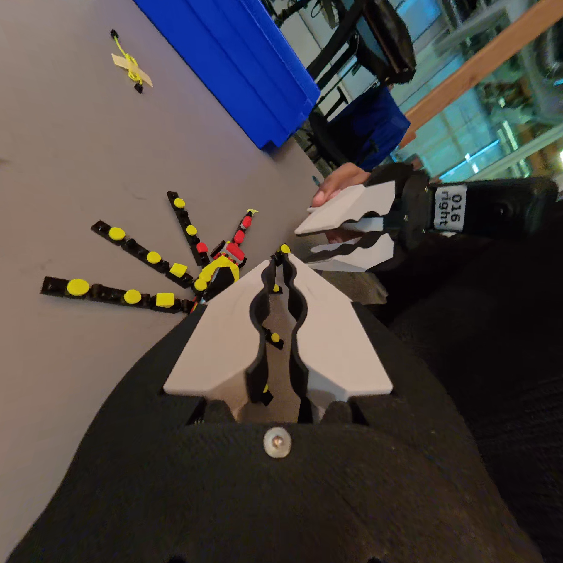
the spot at [6, 556] z-depth (cm): 7.7
the spot at [93, 170]/the spot at [243, 52] farther from lens: spot at [243, 52]
lens-to-spot at [344, 58] distance (cm): 202.5
measured distance the spot at [93, 170] to the spot at [396, 76] (cm): 160.0
the spot at [396, 76] observed depth (cm): 121.0
depth at the spot at [229, 82] (cm): 33.0
distance from camera to the spot at [124, 232] (cm): 14.7
